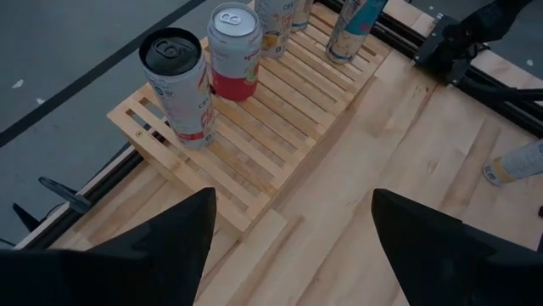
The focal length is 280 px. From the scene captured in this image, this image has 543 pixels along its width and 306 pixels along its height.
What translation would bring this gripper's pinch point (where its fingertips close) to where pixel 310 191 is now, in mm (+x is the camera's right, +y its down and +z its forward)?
(63, 52, 437)

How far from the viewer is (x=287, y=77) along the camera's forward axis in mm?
438

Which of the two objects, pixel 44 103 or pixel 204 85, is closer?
pixel 204 85

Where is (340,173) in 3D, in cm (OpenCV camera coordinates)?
(13.9, 3.7, 56.9)

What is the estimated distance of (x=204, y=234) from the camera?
0.302 ft

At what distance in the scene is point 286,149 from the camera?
15.54 inches

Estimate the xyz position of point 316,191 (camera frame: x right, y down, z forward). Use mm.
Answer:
(85, 71, 548)

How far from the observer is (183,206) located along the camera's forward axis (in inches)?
3.30

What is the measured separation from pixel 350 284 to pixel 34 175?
1.522 meters

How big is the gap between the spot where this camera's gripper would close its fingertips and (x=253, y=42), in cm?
25.9

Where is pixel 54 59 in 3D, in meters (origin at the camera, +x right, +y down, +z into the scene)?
(-1.258, -0.551, 1.563)

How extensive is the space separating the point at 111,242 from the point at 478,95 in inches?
33.16

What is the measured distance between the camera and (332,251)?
50.7 centimetres

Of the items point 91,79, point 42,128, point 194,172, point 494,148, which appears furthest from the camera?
point 91,79

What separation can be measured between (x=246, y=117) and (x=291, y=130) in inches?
2.73

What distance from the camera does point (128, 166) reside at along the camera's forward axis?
0.517 m

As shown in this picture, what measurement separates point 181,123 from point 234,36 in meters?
0.114

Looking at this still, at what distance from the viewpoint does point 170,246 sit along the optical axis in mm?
67

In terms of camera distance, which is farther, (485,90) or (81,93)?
(81,93)

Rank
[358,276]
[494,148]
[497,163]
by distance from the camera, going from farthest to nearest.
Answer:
[494,148] → [497,163] → [358,276]

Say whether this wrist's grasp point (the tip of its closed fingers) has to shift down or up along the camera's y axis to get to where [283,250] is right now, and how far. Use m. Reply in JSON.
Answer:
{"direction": "down", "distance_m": 0.152}

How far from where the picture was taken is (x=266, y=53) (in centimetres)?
43.6

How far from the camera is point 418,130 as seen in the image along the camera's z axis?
633 mm

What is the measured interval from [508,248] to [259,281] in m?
0.463

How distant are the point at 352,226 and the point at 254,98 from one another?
0.308 m

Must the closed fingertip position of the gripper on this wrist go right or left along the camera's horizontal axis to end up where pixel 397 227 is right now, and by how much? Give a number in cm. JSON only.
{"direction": "right", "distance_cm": 3.0}

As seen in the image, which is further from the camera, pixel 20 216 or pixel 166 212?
pixel 20 216
